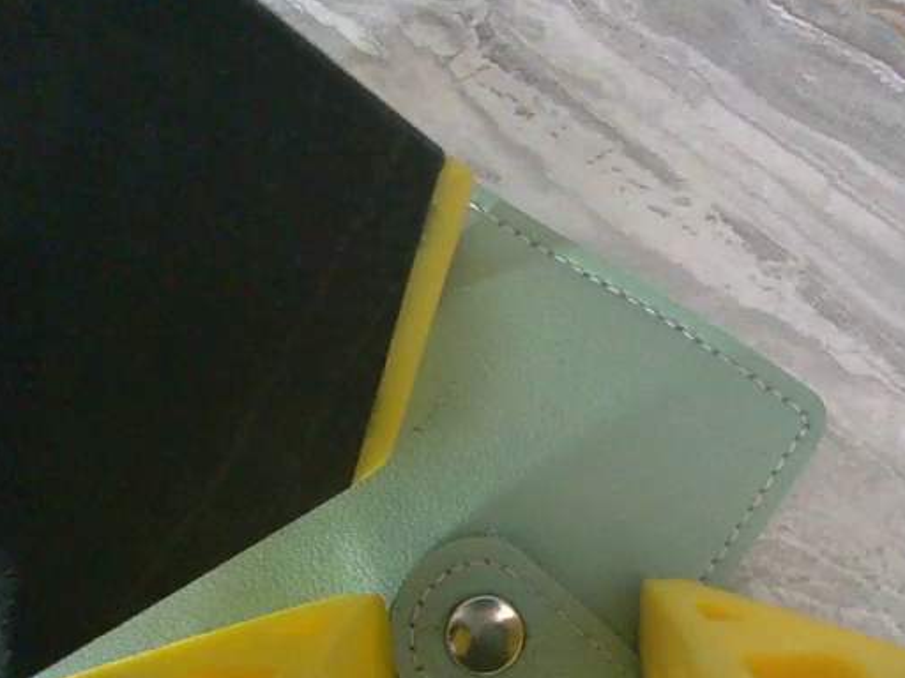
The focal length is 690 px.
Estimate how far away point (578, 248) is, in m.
0.104
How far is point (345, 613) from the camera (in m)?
0.082
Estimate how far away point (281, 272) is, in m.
0.054
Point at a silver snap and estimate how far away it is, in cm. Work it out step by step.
Position in the image: (485, 632)
Endpoints: (444, 634), (524, 634)
Apparent size = 524 - 444 = 80 px
True size ≈ 1.1 cm
Depth = focal length · true size / apparent size = 690 · 1.1 / 80 = 9.5 cm
